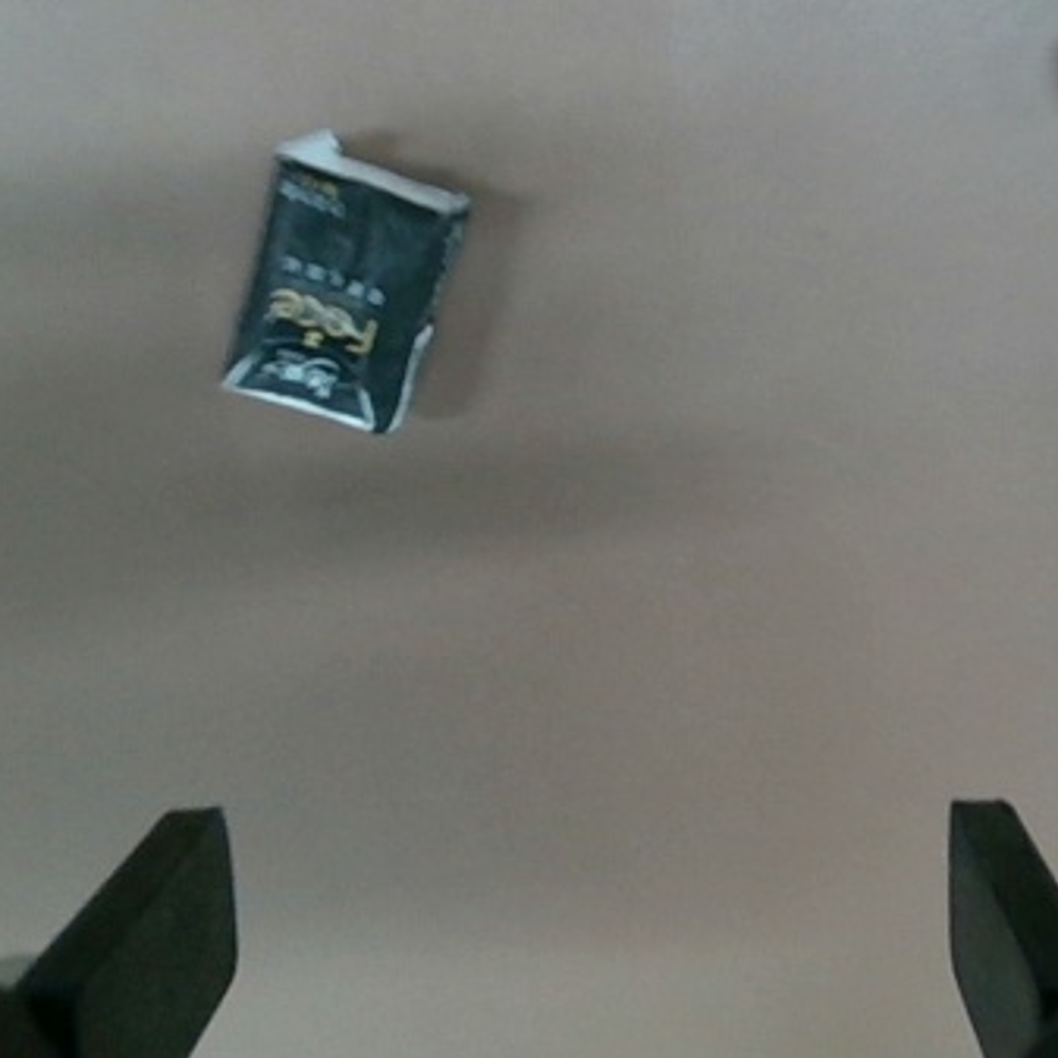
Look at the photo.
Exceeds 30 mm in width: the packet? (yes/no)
Yes.

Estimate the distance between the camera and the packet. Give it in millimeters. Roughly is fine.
Roughly 353 mm.

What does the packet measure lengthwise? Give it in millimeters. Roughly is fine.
Roughly 77 mm.

